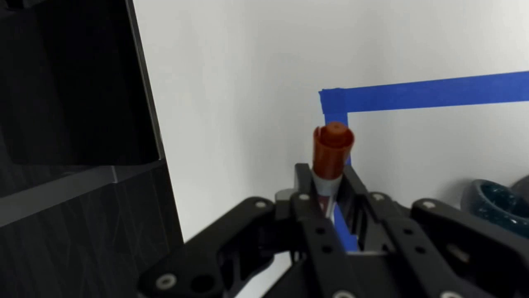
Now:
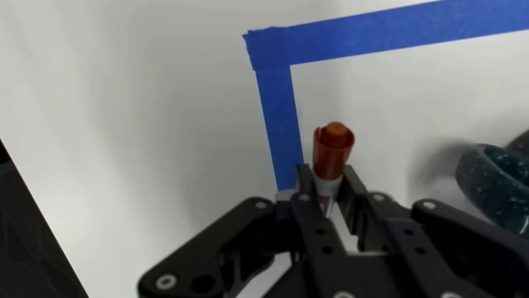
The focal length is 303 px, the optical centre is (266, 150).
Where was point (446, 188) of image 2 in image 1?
hidden
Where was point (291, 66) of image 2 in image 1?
[348, 113]
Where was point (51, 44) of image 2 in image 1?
[205, 88]
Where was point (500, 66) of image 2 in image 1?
[501, 126]
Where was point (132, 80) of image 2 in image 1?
[247, 112]
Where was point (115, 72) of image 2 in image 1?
[238, 107]
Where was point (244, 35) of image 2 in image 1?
[319, 92]
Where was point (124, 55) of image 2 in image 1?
[245, 98]
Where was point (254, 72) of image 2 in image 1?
[324, 115]
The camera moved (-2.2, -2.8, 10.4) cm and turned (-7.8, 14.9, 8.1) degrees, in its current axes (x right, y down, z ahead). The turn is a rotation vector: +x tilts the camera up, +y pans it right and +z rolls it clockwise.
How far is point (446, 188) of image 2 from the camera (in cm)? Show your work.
In image 1: hidden, so can't triangulate
Depth by eye: about 21.6 cm
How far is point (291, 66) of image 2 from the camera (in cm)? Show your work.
In image 1: (348, 113)
Lens distortion: small
Without the rotation = (348, 113) rotated by (7.8, -14.9, -8.1) degrees = (260, 66)
Shift in x = 260 - 291 = -31 px
Pixels from centre = 260 - 266 = -6 px
Depth = (focal length * move right - pixels from centre * move ahead) / shift = (303 * (-2.2) - (-6) * 10.4) / (-31) = (-666.6 - (-62.4)) / (-31) = -604.2 / (-31) = 19.5 cm
